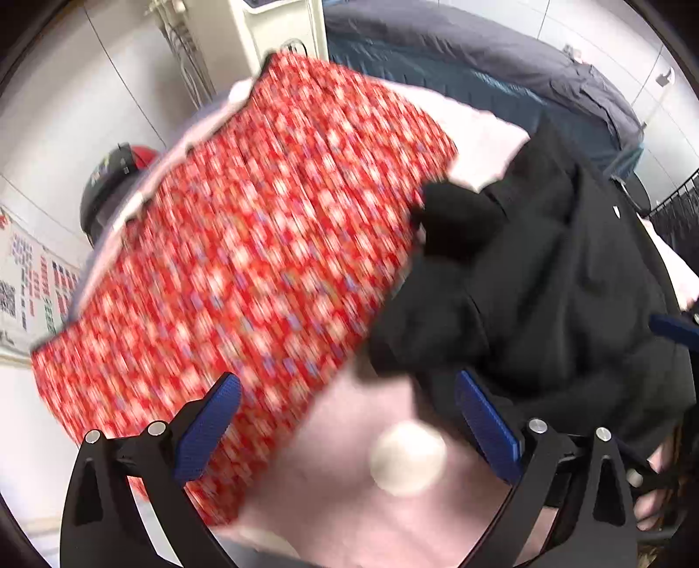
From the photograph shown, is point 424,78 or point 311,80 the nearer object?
point 311,80

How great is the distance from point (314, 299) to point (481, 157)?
32.7 centimetres

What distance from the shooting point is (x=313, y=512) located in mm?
191

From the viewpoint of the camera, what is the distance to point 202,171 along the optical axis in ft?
0.68

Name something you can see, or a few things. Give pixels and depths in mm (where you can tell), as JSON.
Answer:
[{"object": "black wire rack", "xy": [676, 205]}, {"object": "red floral garment", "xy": [245, 271], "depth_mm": 173}, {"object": "white machine", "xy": [266, 31]}, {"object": "printed sheet", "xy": [31, 284]}, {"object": "dark blue quilt", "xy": [502, 74]}]

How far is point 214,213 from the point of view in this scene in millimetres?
185

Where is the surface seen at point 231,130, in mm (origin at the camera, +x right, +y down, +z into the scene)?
(-129, -181, 234)

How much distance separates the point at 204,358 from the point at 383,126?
0.857 ft

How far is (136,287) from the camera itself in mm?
168

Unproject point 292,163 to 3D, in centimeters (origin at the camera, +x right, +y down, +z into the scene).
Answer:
(-4.9, -11.5, 21.3)

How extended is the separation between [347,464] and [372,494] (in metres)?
0.04

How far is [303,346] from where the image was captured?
0.583 feet

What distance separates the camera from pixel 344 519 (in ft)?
0.61

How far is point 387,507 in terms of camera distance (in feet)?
0.62

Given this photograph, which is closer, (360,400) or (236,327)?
(236,327)

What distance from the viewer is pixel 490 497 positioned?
18.2cm

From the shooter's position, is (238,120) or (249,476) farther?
(238,120)

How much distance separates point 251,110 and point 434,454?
40.8 cm
